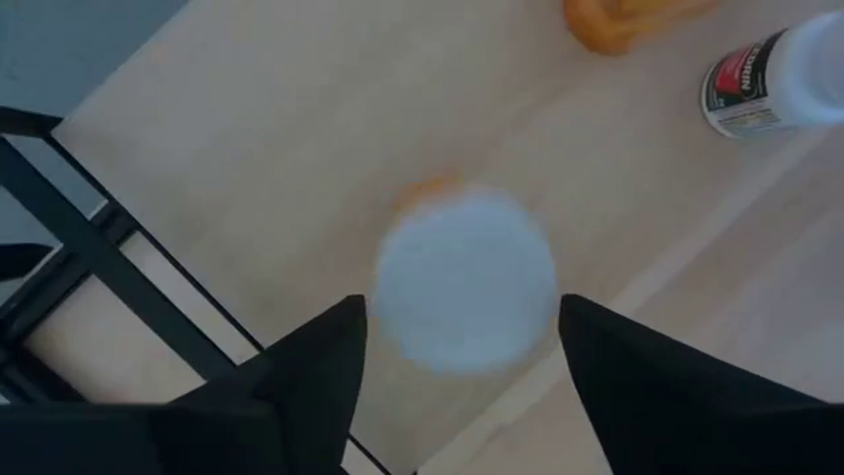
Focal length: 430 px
The side offset from the fingertips to the white cap works out to 0.003 meters to the left.
To bring the tool in line with the white bottle, nudge it right.
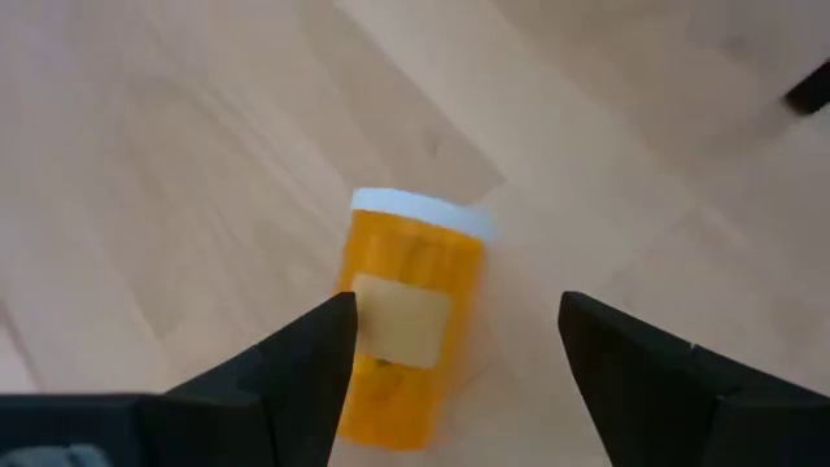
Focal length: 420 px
The side offset from the fingertips to the orange medicine bottle works out to 0.013 meters to the left.
